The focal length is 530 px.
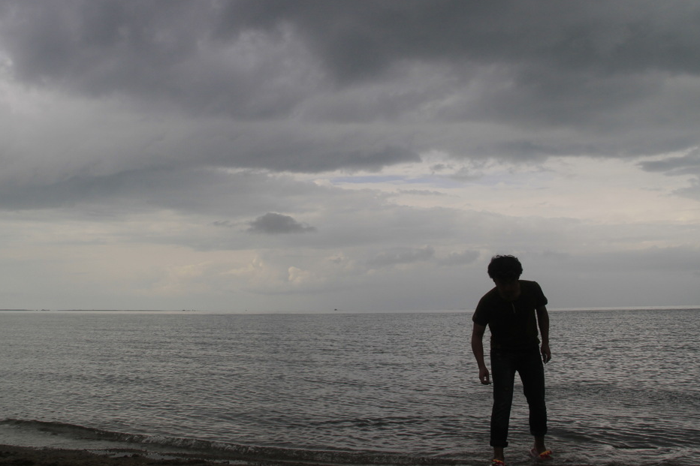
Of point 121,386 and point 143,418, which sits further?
point 121,386

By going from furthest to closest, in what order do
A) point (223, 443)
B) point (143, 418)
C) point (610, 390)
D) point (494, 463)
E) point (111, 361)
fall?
point (111, 361)
point (610, 390)
point (143, 418)
point (223, 443)
point (494, 463)

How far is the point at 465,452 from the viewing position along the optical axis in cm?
920

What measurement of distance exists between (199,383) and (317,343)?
28913 millimetres

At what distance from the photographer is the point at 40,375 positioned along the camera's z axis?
22.3m

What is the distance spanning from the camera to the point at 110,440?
35.5 ft

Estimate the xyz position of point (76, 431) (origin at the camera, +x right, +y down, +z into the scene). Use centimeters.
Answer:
(-607, 442, 1182)

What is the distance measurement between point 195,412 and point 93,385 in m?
7.79

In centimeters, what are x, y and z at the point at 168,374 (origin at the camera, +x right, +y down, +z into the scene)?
(-774, 604, 2268)

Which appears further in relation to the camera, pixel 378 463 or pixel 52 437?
pixel 52 437

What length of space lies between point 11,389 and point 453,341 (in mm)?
40017

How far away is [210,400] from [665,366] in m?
21.3

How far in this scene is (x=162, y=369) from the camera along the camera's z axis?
970 inches

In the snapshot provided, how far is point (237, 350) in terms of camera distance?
38773mm

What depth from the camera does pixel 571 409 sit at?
1352 centimetres

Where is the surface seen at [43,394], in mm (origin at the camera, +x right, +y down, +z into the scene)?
(-9997, 5279, 17271)

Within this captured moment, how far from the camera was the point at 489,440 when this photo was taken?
10.4m

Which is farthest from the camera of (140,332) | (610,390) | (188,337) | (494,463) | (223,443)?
(140,332)

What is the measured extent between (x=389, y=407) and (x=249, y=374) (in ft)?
33.6

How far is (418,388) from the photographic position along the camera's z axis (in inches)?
701

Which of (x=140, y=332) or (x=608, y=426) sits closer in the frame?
(x=608, y=426)

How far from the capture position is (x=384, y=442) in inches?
401

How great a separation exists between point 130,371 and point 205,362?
5.53 m
